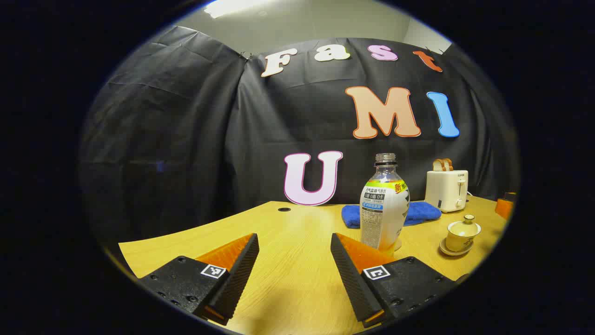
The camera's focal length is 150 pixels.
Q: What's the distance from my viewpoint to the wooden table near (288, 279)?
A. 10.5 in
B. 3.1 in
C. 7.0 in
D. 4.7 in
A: C
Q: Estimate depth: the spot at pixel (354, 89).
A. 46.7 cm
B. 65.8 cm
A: B
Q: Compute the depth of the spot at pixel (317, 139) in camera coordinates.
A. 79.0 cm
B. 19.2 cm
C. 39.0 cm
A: A
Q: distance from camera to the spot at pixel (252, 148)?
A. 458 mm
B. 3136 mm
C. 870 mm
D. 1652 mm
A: C
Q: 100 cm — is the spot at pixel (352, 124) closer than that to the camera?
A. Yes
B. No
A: A
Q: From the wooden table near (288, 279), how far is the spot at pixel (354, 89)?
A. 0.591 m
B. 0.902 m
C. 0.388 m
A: B
